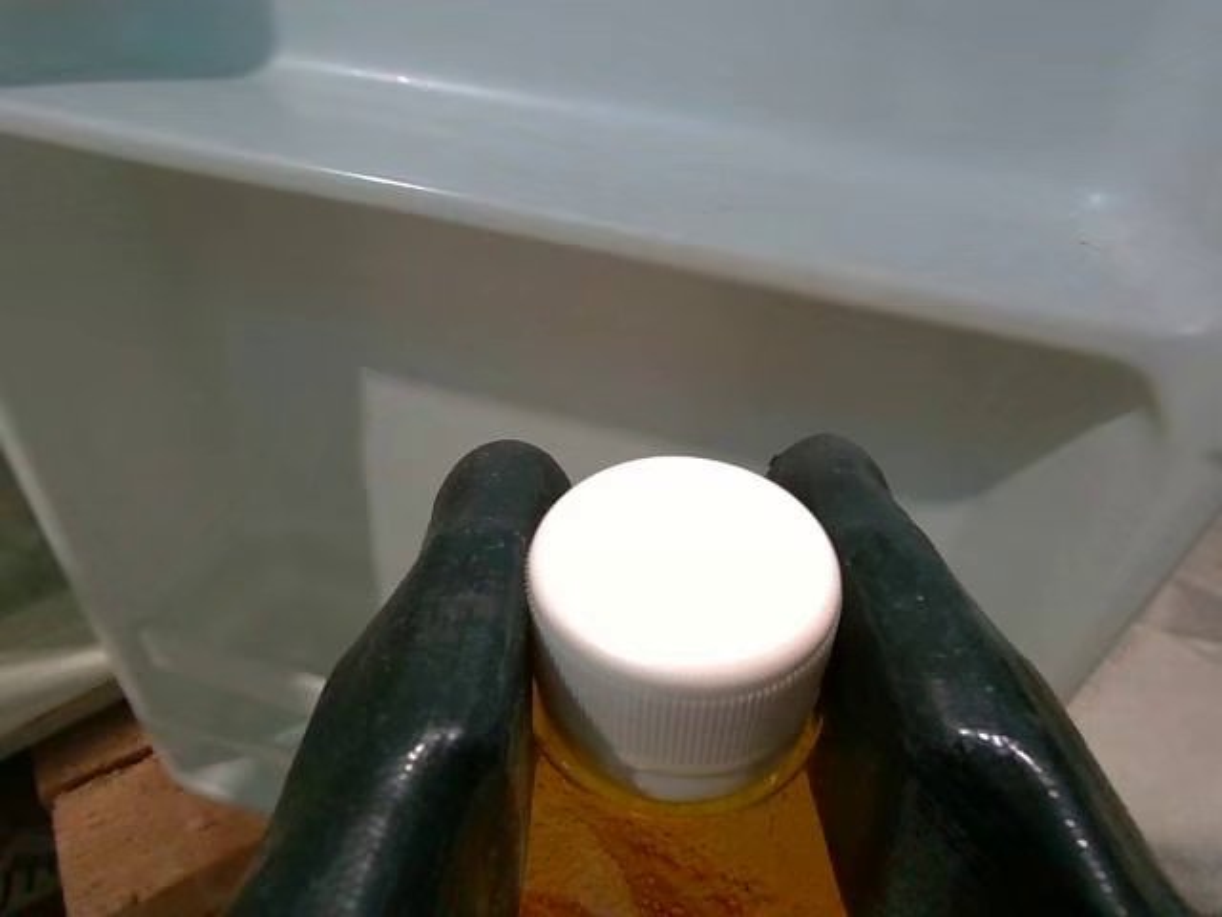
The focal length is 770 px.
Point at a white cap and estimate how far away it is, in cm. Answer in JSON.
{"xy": [684, 581], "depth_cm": 6.7}
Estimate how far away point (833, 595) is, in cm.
6.6
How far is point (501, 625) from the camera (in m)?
0.063
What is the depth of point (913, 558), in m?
0.069
